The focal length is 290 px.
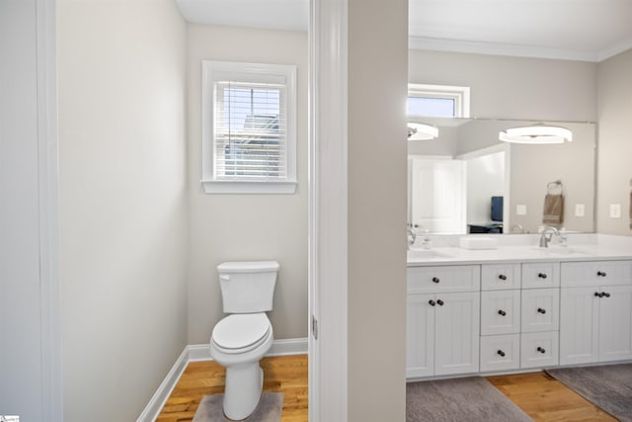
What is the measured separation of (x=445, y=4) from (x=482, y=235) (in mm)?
1762

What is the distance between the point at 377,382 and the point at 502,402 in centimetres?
154

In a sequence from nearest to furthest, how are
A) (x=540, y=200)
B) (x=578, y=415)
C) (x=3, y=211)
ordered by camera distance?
(x=3, y=211) → (x=578, y=415) → (x=540, y=200)

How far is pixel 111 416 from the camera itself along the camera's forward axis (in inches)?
49.3

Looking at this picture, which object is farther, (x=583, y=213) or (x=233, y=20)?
(x=583, y=213)

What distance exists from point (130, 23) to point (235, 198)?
3.99 ft

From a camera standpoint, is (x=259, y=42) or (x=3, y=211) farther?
(x=259, y=42)

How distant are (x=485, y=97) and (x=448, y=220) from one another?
1.12 metres

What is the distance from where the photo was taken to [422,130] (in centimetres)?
242

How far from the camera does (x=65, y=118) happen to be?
1.01 metres

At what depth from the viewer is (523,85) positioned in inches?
101

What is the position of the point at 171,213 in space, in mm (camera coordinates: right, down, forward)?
(-951, 19, 1932)

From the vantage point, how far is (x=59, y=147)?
977 millimetres

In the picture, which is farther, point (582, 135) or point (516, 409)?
point (582, 135)

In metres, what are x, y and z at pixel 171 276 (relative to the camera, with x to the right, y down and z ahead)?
(-0.96, 0.43, 1.94)

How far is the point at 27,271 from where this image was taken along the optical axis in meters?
0.77

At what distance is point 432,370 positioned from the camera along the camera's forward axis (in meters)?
1.96

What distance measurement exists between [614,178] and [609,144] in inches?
11.8

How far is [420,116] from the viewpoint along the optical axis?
244 cm

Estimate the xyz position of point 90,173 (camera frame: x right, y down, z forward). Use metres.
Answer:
(-0.88, -0.15, 1.14)

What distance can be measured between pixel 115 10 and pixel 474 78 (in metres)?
2.57

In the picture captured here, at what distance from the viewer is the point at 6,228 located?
30.0 inches

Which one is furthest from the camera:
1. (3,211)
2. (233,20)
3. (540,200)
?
(540,200)
